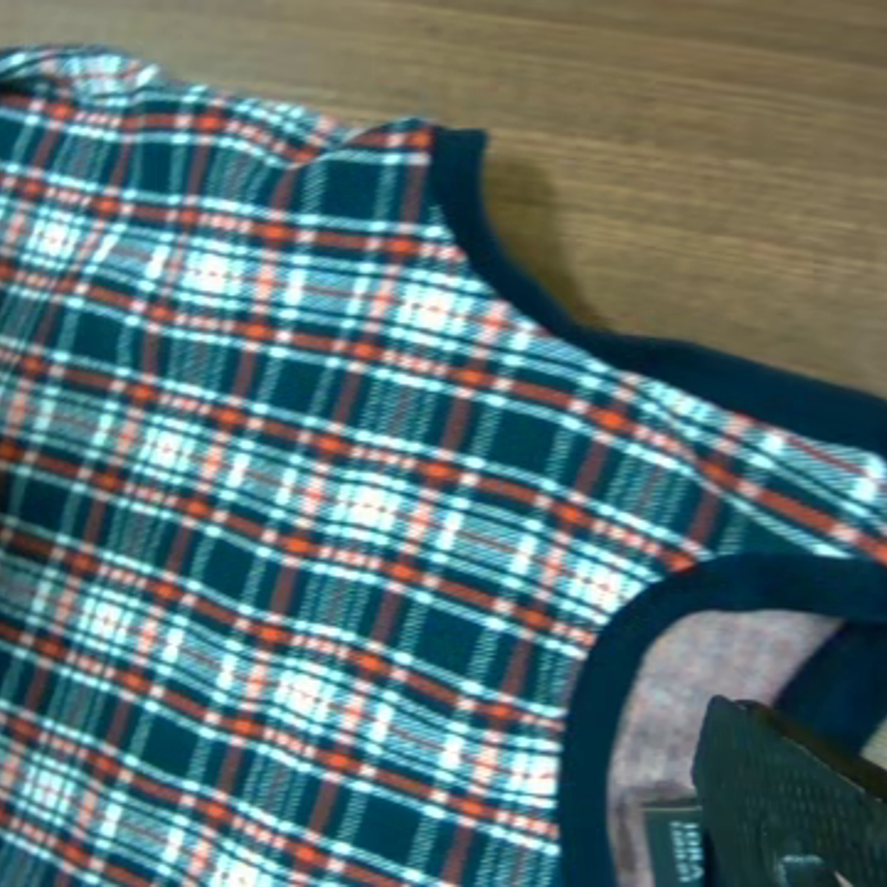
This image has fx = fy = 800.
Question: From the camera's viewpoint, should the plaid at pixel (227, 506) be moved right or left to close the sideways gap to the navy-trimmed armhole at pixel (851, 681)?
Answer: right

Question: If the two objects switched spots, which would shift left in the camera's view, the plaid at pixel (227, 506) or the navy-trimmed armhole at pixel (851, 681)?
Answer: the navy-trimmed armhole

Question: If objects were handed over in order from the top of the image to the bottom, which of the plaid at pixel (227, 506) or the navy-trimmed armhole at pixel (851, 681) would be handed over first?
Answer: the plaid

